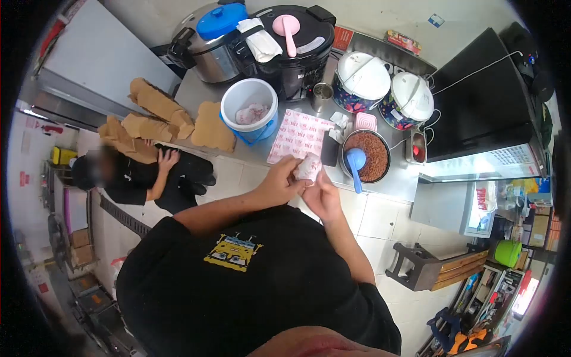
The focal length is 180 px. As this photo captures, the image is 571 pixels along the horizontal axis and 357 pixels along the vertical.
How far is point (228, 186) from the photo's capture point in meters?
1.65

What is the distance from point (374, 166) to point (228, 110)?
0.66m

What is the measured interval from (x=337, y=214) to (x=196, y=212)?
13.75 inches

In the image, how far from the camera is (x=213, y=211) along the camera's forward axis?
39.8cm

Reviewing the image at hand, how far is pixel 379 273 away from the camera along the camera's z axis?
5.124 feet

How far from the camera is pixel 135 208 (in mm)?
1639

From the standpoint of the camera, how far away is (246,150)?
0.90m

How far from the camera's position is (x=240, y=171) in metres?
1.64

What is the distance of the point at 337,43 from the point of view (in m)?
0.79

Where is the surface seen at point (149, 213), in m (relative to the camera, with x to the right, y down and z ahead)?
(-1.577, 0.422, 1.607)

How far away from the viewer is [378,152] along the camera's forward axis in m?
0.72

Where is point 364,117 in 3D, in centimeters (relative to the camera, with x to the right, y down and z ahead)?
(36.3, -27.8, 78.0)

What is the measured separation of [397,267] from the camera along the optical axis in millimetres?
1353

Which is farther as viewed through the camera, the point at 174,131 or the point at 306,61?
the point at 174,131

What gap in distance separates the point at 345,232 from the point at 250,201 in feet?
0.84

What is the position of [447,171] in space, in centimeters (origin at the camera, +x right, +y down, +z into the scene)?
(128.8, -4.0, 105.7)

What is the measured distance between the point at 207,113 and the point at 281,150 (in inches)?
17.60

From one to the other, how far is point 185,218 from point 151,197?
80.1 centimetres

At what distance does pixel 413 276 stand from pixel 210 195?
6.488 feet

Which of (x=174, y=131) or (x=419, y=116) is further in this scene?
(x=174, y=131)
